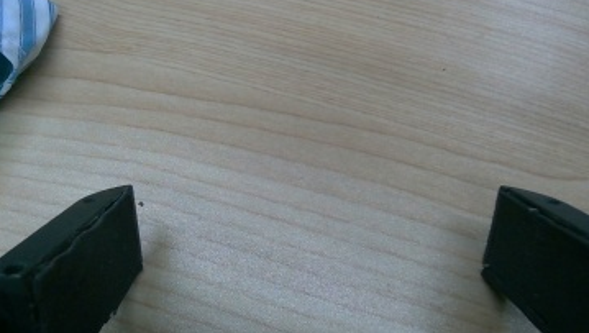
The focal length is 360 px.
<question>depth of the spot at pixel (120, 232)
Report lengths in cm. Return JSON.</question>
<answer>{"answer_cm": 7.2}</answer>
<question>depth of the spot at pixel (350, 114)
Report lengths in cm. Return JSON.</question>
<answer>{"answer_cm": 11.8}</answer>
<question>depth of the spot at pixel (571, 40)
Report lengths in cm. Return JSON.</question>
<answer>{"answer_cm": 13.7}</answer>
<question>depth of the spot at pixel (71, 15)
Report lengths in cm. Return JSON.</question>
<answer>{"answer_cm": 13.7}</answer>
